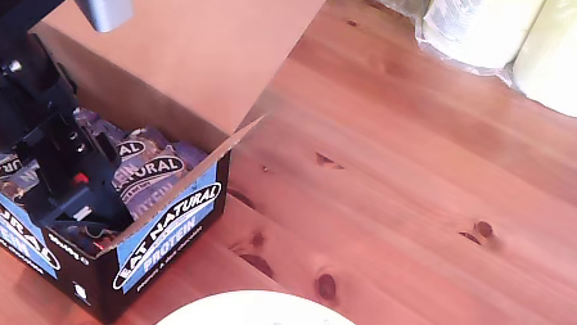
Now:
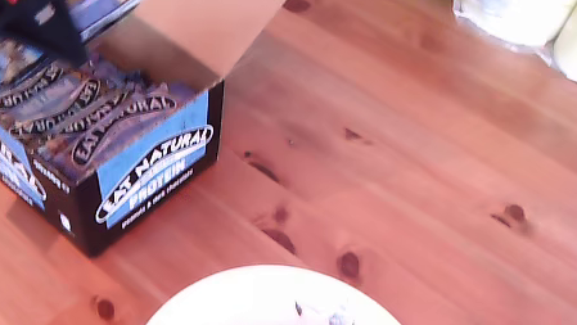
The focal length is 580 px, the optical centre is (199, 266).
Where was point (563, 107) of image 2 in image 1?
[525, 126]
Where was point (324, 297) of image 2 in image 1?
[303, 319]
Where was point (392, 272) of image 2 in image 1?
[368, 293]
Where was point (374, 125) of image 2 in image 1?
[345, 150]
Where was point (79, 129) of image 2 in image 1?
hidden
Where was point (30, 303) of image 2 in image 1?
out of view
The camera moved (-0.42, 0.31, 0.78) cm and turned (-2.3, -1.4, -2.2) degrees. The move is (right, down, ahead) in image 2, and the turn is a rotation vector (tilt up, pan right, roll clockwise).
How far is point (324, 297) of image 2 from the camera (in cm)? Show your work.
Same point in image 1: (303, 319)
Lens distortion: small
Without the rotation = (303, 319) rotated by (2.3, 1.4, 2.2) degrees = (316, 300)
Shift in x = 316 - 324 = -8 px, too small to triangulate
Depth ≈ 39.3 cm
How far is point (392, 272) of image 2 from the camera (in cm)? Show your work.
Same point in image 1: (368, 293)
Lens distortion: small
Without the rotation = (368, 293) rotated by (2.3, 1.4, 2.2) degrees = (383, 277)
Shift in x = 383 - 392 = -9 px, too small to triangulate
Depth ≈ 43.7 cm
